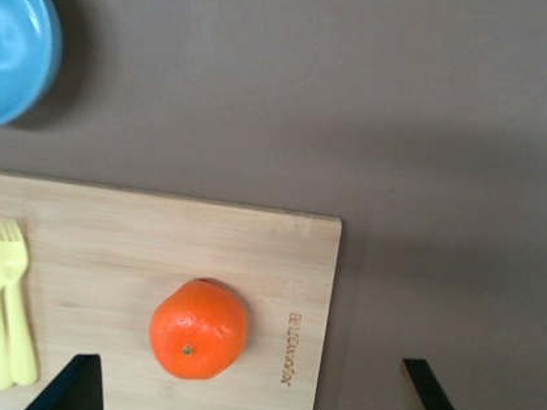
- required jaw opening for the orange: 7.9 centimeters.
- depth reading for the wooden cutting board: 42.3 centimeters.
